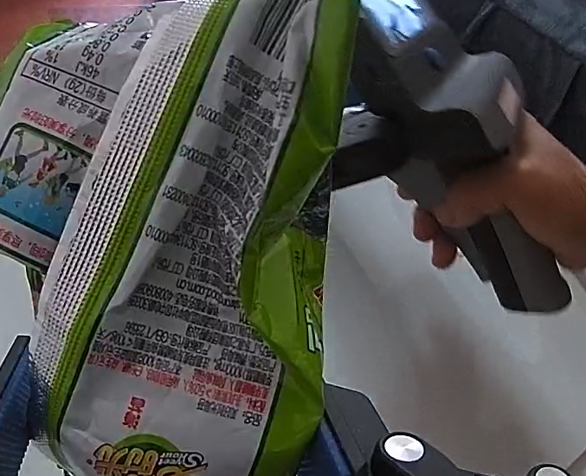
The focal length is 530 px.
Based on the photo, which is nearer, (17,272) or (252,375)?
(252,375)

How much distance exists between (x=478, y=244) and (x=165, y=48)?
20.2cm

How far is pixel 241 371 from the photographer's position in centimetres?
9.3

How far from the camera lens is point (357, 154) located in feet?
0.705

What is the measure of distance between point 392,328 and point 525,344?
0.334 ft

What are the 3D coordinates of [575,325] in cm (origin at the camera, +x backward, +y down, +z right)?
(-34.9, 6.4, 21.1)

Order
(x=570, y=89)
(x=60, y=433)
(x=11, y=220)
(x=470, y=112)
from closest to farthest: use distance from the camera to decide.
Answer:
(x=60, y=433), (x=11, y=220), (x=470, y=112), (x=570, y=89)

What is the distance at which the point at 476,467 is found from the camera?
0.250 meters

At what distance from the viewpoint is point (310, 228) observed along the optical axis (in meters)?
0.102

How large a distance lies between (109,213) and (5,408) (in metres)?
0.040

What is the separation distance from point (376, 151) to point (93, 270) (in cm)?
14.9

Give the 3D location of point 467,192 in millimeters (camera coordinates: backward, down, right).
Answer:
(-214, -18, 74)

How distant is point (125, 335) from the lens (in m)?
0.090

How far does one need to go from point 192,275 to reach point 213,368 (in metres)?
0.017

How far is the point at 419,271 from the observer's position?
337mm

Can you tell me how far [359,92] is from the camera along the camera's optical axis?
0.711 ft

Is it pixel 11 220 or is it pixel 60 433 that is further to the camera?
pixel 11 220

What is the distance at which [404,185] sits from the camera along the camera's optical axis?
0.762 ft

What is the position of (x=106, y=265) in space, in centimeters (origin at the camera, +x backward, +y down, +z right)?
(-8.9, 0.5, -3.2)

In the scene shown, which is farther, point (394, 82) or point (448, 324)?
point (448, 324)

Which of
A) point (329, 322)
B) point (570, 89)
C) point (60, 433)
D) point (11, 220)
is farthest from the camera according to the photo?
point (570, 89)

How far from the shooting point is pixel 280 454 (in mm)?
93

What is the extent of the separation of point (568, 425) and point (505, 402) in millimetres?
53
